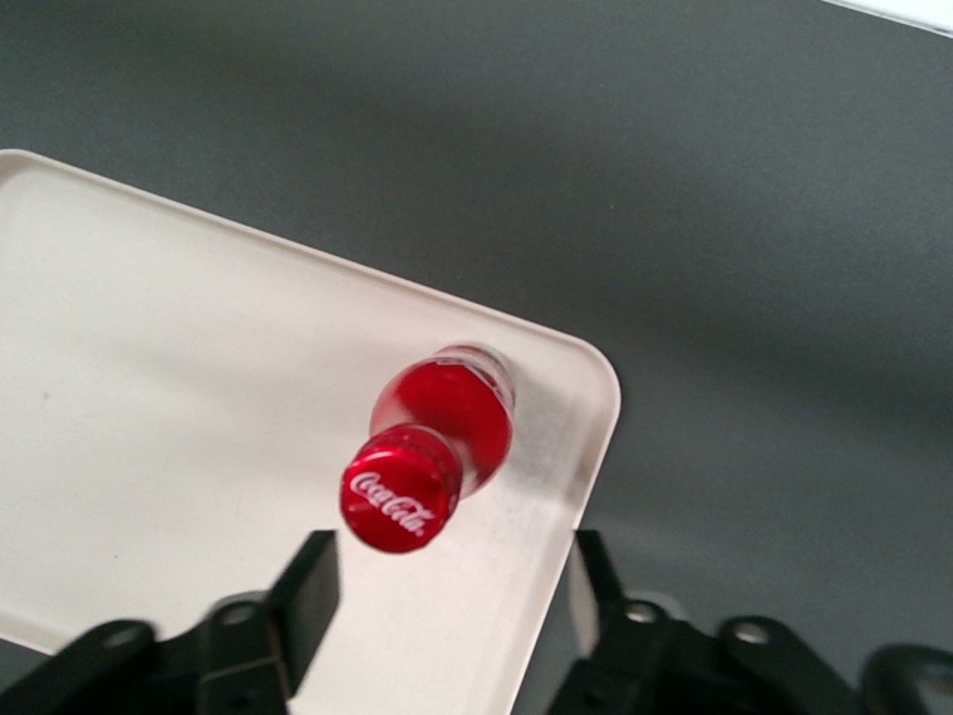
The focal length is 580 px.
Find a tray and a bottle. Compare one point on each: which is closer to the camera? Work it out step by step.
Tray: at (197, 361), depth ≈ 32.1 cm
Bottle: at (441, 417), depth ≈ 20.8 cm
Compare the depths: 20.8 < 32.1
Answer: bottle
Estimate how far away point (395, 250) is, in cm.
31.5
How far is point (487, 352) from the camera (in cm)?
31.1
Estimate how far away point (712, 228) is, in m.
0.311
